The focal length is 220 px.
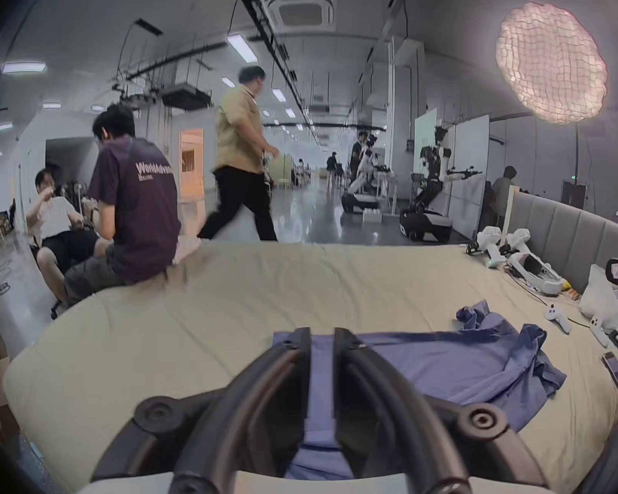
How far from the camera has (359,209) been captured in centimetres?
388.6

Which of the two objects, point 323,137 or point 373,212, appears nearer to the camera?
point 373,212

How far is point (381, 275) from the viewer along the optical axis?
72.9cm

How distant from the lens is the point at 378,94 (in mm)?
5529

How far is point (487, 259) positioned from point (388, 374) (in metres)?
1.134

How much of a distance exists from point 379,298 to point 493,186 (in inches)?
137.38

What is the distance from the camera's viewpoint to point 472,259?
841 mm

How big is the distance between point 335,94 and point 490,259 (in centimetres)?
774.9

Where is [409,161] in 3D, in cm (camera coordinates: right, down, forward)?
(266.3, -229.4, 503.6)

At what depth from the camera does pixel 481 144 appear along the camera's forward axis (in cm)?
199.5

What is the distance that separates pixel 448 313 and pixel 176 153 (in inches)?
316.91

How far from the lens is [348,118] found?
21.862ft

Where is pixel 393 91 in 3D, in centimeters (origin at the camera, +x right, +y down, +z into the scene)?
(224.0, -428.0, 458.1)

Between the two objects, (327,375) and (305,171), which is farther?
(305,171)

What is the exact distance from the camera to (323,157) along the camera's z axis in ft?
22.460

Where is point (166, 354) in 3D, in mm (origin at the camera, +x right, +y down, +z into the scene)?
(-309, 232, 364)

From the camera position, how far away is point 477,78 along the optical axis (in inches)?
158.92

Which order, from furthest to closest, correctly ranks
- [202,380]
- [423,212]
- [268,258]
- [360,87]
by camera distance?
[360,87] > [423,212] > [268,258] > [202,380]

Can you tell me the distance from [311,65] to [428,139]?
511.7cm

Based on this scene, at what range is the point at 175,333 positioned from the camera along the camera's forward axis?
430mm

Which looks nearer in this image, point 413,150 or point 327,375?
point 327,375

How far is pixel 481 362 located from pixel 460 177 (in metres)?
2.633

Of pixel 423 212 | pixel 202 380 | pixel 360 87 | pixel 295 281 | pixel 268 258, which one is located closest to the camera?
pixel 202 380
